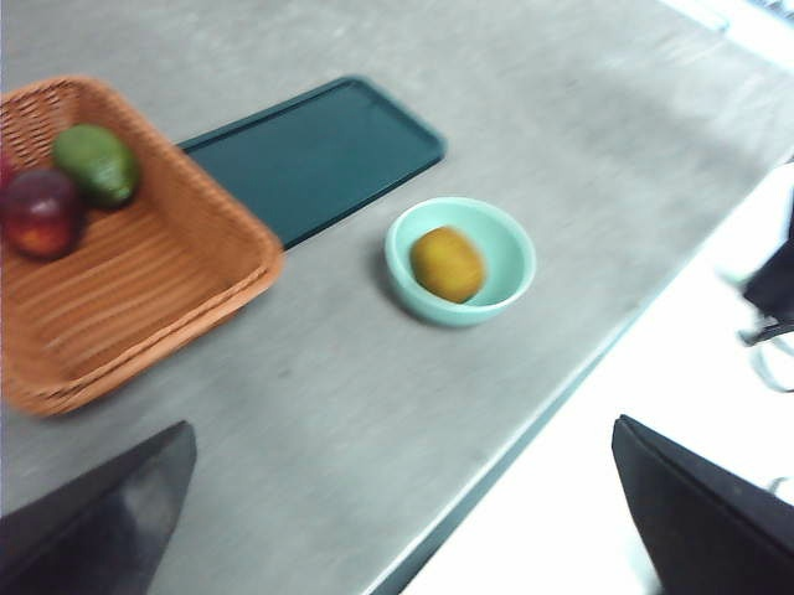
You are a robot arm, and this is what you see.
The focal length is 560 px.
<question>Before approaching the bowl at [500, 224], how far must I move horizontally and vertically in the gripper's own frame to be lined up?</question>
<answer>right: 3.2 inches, down: 1.6 inches</answer>
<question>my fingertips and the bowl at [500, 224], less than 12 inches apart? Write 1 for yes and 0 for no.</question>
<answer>0</answer>
